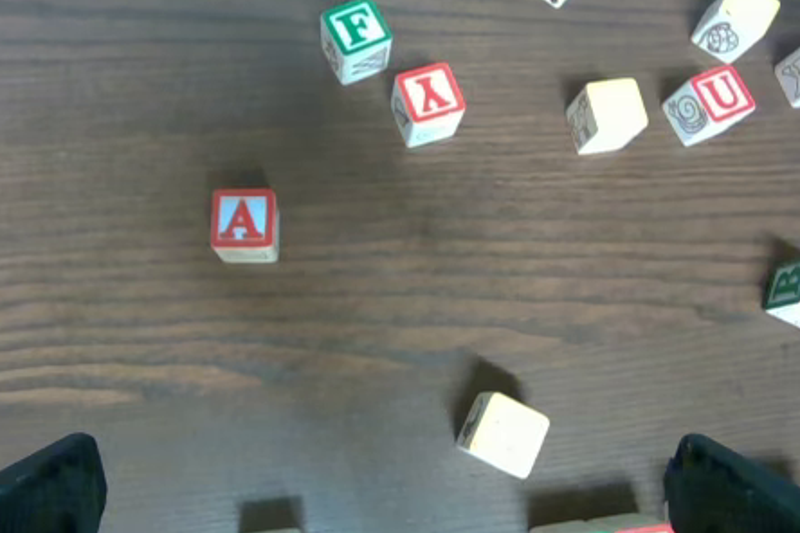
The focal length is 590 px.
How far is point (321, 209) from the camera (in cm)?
32.2
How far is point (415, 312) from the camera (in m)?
0.31
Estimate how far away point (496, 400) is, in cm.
27.5
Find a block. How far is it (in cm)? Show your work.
Location: (739, 17)
Endpoints: (709, 5), (761, 37)
Apparent size = √((761 − 709)² + (37 − 5)²) = 61 px
Actual size ≈ 3.5 cm
Depth = focal length × actual size / apparent size = 590 × 3.5 / 61 = 33.9 cm
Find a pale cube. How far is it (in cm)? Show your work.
Location: (606, 116)
Endpoints: (597, 81), (616, 150)
Apparent size = √((616 − 597)² + (150 − 81)²) = 72 px
Actual size ≈ 4.2 cm
Depth = focal length × actual size / apparent size = 590 × 4.2 / 72 = 34.4 cm
